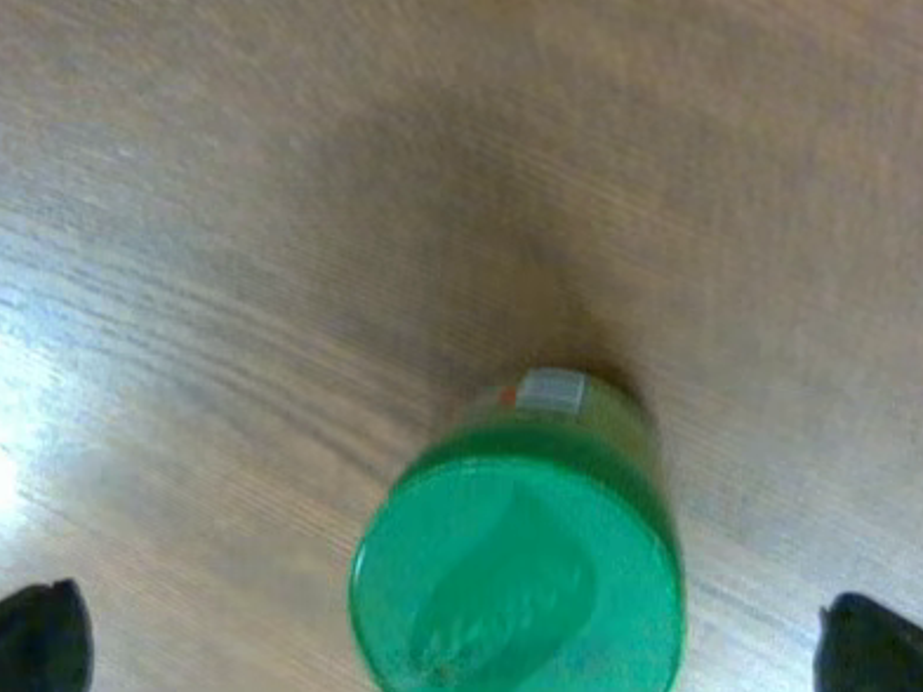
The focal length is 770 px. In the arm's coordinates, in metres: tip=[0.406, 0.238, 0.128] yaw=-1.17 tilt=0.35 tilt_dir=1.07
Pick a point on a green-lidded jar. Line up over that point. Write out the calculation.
Green-lidded jar: pixel (516, 570)
Where the gripper would land: (494, 496)
Gap right in the image ≈ 0.005 m
Gap up in the image ≈ -0.014 m
Image right, in the arm's axes = (cos(yaw), sin(yaw)) = (cos(-1.17), sin(-1.17)) = (0.390, -0.921)
Image up, in the arm's axes = (-sin(yaw), cos(yaw)) = (0.921, 0.390)
Move = gap right * image right + gap up * image up = 0.005 * (0.390, -0.921) + (-0.014) * (0.921, 0.390) = (-0.011, -0.010) m
New position = tip + move = (0.406, 0.238) + (-0.011, -0.010) = (0.395, 0.228) m
Length of the move = sqrt((-0.011)^2 + (-0.010)^2) = 0.015 m
Already lined up (within 0.02 m)? 0.015 < 0.02, so yes
